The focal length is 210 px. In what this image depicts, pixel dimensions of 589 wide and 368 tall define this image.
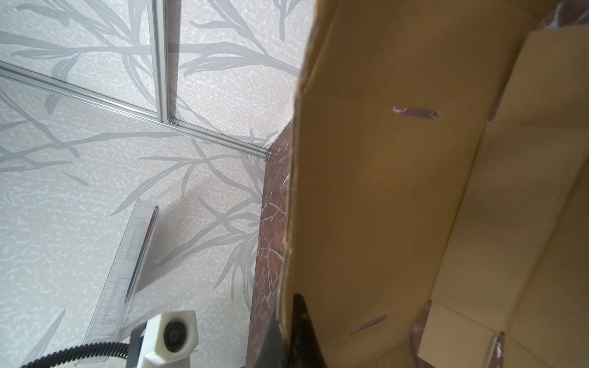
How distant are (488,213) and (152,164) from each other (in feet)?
2.758

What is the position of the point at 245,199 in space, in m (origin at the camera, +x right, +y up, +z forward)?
(-0.170, -0.054, 0.832)

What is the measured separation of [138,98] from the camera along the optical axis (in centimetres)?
68.2

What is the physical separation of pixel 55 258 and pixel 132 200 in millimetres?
213

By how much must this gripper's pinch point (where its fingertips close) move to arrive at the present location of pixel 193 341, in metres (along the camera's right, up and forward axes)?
(-0.083, -0.076, 0.085)

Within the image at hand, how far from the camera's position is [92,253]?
0.584 metres

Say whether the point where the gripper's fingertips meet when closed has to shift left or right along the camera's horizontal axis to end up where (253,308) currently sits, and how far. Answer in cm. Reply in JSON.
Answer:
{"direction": "left", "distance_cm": 10.3}

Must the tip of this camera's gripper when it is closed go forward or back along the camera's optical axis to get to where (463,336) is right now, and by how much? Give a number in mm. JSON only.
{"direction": "forward", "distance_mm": 69}

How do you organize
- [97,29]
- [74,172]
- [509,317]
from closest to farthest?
[509,317] → [97,29] → [74,172]

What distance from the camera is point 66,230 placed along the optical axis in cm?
57.2

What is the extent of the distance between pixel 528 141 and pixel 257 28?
1.673ft

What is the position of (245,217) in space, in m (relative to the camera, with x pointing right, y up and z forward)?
(-0.165, -0.117, 0.814)

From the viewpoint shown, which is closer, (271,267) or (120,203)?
(271,267)

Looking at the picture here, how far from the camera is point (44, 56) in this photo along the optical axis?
0.566 m

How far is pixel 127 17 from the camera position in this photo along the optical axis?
469 mm

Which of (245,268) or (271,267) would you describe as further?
(245,268)

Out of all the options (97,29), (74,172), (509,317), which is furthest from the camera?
(74,172)

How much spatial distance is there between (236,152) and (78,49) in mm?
514

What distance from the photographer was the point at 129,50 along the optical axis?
0.536 m

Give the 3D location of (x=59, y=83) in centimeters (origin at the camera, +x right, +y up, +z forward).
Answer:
(-70.0, 29.2, 63.3)

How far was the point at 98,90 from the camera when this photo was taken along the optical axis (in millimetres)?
663

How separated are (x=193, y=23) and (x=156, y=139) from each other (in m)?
0.419

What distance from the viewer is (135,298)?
60.0cm

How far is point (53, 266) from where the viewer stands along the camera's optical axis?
0.541m

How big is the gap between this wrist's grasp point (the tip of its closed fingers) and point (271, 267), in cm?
51.2

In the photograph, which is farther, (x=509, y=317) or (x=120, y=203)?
(x=120, y=203)

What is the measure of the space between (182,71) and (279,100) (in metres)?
0.285
